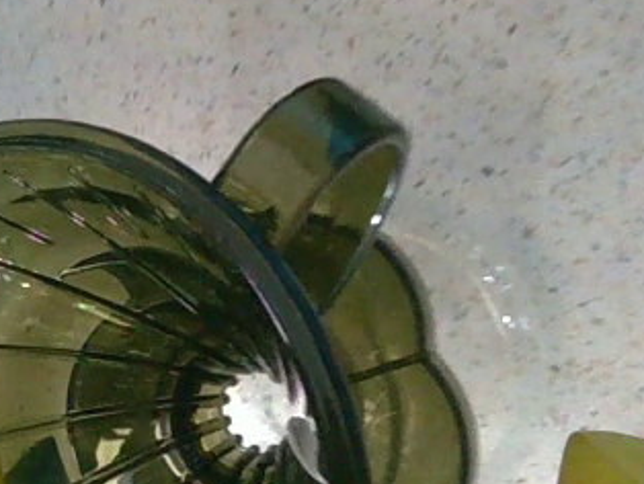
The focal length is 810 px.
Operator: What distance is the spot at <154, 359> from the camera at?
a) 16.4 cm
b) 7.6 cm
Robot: a) 16.4 cm
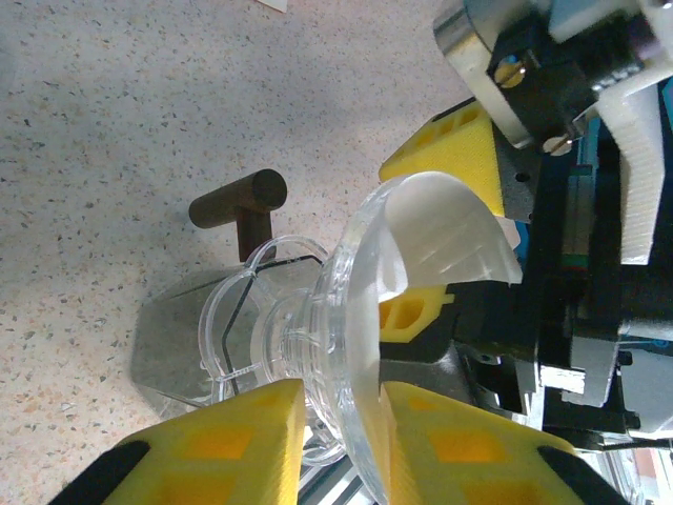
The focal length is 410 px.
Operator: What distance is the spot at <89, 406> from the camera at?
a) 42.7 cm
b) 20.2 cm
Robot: b) 20.2 cm
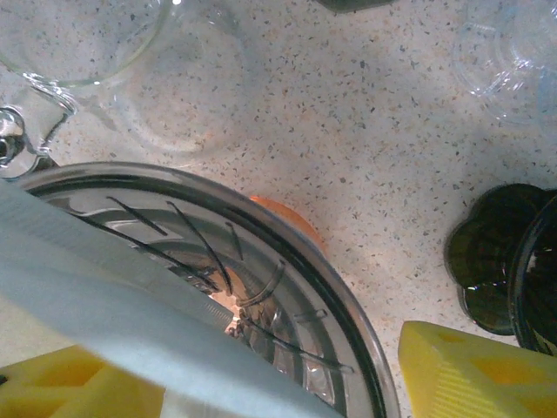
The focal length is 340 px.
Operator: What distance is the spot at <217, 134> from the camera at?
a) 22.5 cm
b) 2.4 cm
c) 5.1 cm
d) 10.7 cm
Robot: a) 22.5 cm
